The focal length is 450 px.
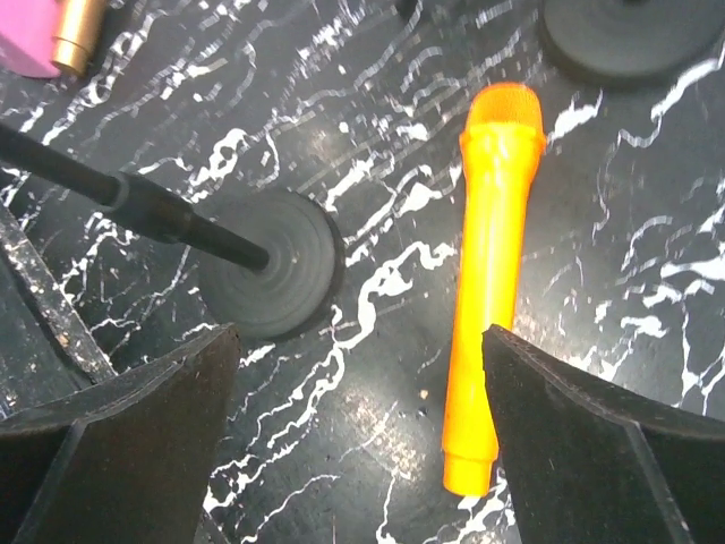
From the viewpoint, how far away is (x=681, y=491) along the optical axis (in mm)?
57

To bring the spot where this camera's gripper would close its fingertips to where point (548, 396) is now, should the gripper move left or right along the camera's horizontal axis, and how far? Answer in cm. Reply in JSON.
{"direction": "right", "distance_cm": 4.2}

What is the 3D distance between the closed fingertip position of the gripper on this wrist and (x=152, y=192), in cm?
11.5

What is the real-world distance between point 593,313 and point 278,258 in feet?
0.68

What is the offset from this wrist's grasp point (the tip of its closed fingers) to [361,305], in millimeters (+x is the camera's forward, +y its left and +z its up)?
(150, -1, 0)

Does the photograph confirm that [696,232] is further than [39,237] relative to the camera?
No

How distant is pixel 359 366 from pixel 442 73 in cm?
21.4

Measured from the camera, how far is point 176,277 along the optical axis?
0.34 meters

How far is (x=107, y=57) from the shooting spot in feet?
1.33

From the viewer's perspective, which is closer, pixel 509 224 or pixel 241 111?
pixel 509 224

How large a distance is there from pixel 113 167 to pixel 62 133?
2.95 inches

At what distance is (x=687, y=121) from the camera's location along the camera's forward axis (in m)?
0.27

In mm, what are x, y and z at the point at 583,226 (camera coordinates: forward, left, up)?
(272, -136, 31)

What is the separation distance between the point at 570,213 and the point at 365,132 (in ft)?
0.49

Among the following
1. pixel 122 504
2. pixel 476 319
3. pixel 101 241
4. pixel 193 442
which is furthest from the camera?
pixel 101 241

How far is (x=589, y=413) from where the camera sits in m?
0.08

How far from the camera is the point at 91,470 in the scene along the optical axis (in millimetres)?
69

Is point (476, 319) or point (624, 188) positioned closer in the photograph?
point (476, 319)

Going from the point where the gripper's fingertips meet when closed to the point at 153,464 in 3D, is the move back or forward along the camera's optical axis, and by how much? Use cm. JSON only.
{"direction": "back", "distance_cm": 6.0}

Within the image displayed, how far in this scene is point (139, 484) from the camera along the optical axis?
8.4 cm

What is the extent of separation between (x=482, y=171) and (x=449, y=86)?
0.09 meters

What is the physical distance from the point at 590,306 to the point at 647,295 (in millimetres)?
31

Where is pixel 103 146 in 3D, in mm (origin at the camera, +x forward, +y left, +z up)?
(386, 228, 114)

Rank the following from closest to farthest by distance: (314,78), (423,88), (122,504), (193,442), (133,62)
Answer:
(122,504), (193,442), (423,88), (314,78), (133,62)

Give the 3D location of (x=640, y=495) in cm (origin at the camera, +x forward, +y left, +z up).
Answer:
(6.5, -4.1, -3.2)

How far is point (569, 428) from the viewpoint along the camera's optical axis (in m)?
0.09

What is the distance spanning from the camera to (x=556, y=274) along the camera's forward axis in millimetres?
270
